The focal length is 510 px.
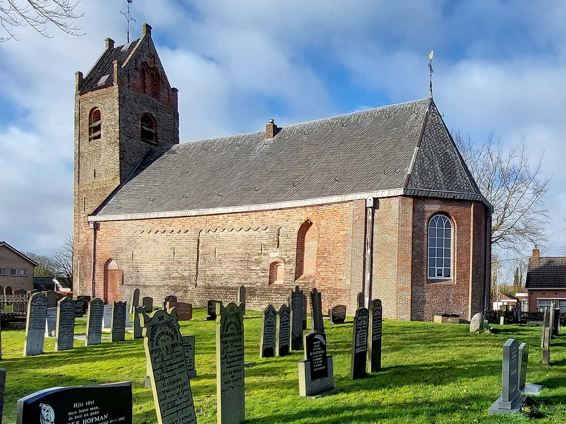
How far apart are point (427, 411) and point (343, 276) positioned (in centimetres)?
1319

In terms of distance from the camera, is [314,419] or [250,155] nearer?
[314,419]

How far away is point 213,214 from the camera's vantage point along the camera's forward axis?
23381 mm

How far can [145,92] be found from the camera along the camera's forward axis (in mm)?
30500

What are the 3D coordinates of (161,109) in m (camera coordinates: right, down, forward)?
(-7.59, -6.39, 31.55)

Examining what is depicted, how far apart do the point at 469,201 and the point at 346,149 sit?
223 inches

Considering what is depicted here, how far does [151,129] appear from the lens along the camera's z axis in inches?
1218

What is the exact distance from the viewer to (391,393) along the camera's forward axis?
24.4ft

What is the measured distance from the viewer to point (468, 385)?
784 centimetres

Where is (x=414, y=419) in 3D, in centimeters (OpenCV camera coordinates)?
(158, 251, 622)

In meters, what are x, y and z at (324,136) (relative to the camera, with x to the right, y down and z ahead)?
(1.98, -3.62, 24.63)

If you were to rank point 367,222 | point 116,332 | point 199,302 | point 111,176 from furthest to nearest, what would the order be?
1. point 111,176
2. point 199,302
3. point 367,222
4. point 116,332

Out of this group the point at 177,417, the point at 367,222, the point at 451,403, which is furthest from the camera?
the point at 367,222

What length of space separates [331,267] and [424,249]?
357 cm

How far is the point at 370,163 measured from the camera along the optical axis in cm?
2083

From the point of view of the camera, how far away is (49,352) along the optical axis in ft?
39.9

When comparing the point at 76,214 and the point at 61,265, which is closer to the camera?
the point at 76,214

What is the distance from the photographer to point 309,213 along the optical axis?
20922mm

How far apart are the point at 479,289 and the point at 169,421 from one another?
1682 cm

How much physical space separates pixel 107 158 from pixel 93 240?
16.3ft

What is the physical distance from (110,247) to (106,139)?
6.48 m

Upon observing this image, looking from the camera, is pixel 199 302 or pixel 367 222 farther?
pixel 199 302

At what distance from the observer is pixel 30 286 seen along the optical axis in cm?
4644
